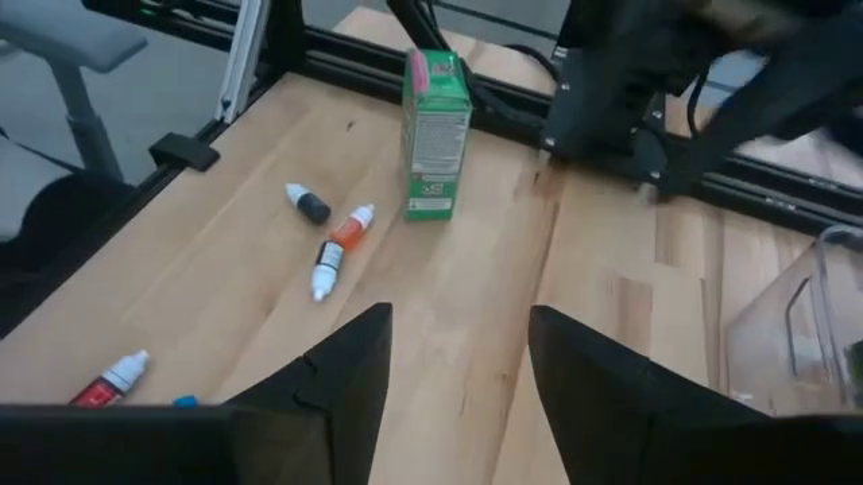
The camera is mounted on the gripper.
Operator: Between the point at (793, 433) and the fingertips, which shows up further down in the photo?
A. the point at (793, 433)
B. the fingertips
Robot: A
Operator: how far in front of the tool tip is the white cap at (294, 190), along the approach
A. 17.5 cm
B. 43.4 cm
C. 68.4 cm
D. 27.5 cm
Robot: D
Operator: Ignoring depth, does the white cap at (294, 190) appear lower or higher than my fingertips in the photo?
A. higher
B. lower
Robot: A
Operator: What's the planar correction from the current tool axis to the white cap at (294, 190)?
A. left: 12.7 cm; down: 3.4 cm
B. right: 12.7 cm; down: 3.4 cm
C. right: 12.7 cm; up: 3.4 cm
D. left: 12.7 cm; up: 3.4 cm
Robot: A
